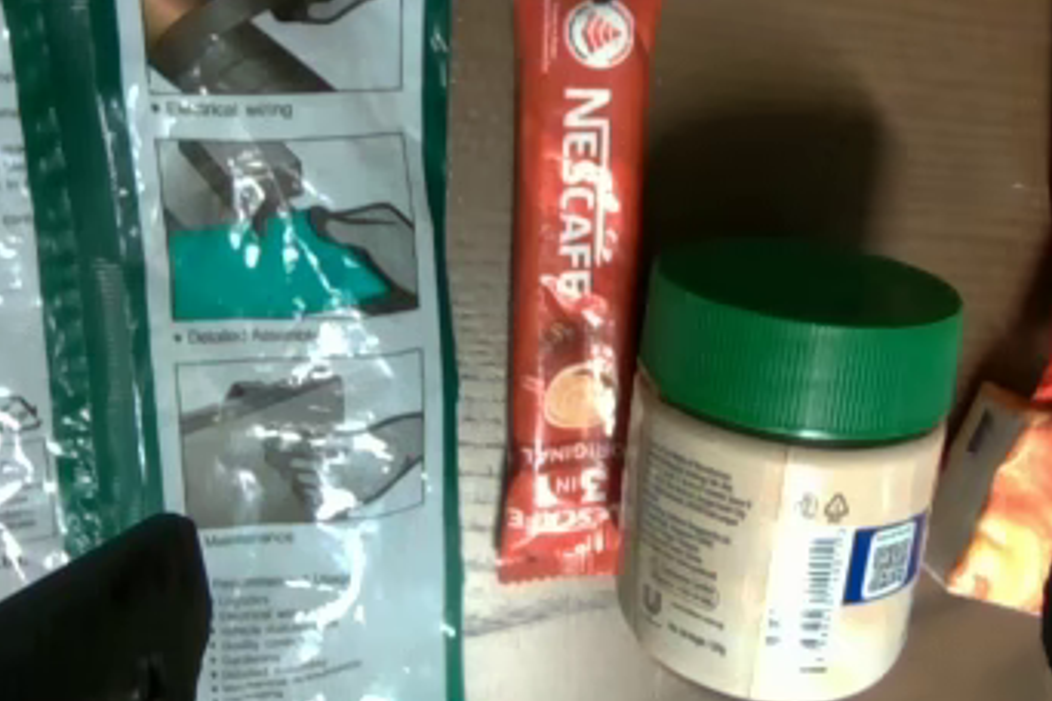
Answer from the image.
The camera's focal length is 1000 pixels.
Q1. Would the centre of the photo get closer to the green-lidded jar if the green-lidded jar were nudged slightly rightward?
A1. No

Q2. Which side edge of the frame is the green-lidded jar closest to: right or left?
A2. Right

